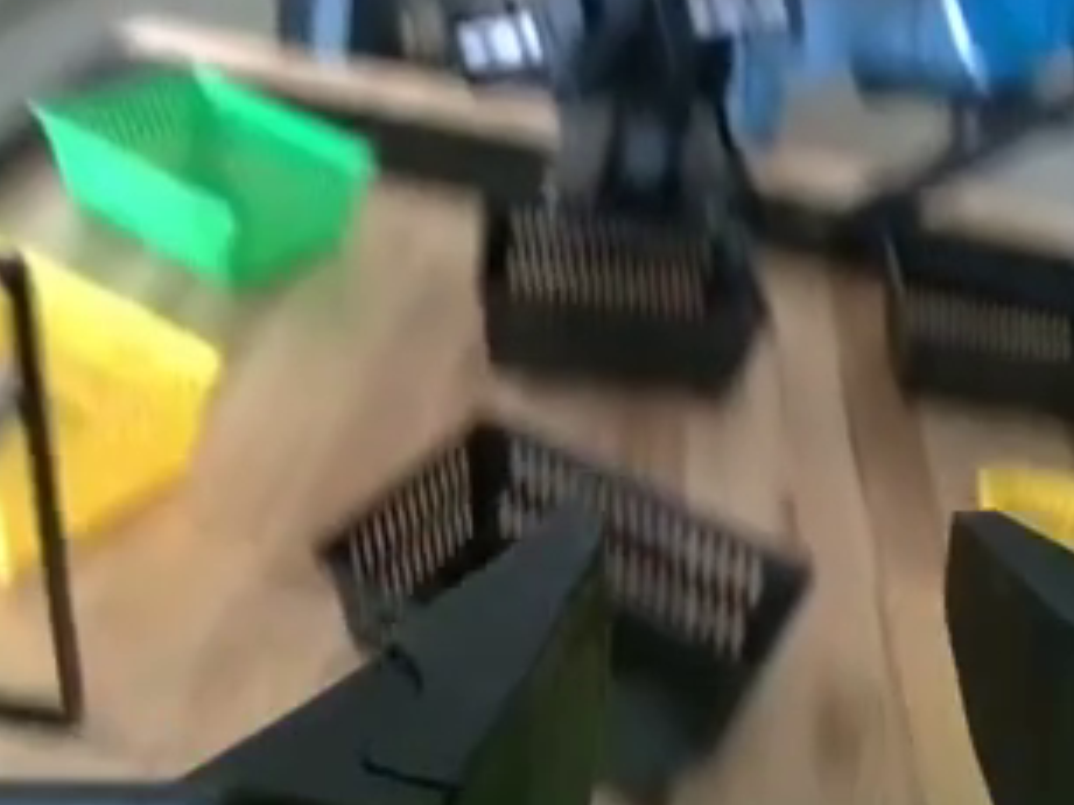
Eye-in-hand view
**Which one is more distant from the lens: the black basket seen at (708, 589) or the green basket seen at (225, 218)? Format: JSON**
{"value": "green basket"}

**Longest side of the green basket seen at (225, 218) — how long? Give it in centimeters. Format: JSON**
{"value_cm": 18.2}

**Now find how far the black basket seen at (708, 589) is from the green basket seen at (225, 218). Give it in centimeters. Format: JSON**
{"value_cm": 33.3}

